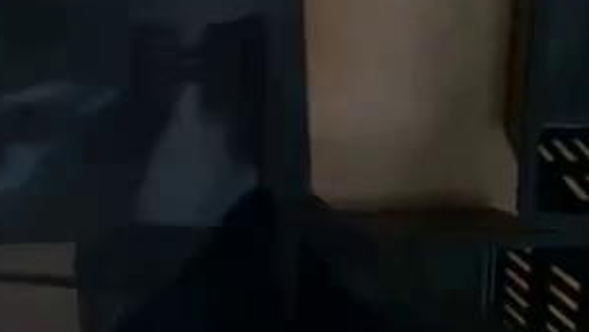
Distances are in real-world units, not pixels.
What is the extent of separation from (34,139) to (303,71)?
10.2cm

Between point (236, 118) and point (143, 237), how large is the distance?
0.058 metres

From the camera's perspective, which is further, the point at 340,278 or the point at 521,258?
the point at 521,258

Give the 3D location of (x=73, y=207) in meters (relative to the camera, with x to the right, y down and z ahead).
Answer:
(-0.084, 0.016, 0.233)

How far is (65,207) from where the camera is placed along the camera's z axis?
0.233 m

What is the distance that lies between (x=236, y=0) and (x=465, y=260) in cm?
11.5

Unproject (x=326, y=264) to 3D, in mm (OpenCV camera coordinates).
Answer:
(4, 12, 79)

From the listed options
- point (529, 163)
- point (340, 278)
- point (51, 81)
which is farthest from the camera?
point (51, 81)

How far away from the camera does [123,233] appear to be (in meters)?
0.237

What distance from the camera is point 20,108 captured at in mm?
222

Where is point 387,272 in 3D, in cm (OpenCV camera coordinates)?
(1.1, 1.2, 7.7)

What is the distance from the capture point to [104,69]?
219 millimetres

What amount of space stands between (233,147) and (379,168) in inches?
2.13

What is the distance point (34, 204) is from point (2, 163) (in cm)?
1.9

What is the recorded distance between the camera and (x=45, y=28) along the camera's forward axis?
0.702 ft

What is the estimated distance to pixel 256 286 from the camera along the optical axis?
0.073 m

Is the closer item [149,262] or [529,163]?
[529,163]

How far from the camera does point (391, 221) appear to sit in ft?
0.754

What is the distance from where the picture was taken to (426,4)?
221 mm

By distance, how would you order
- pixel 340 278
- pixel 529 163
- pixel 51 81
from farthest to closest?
pixel 51 81, pixel 529 163, pixel 340 278

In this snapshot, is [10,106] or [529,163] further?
[10,106]

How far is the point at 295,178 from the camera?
23.4cm

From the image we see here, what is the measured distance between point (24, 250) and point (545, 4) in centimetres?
19.9
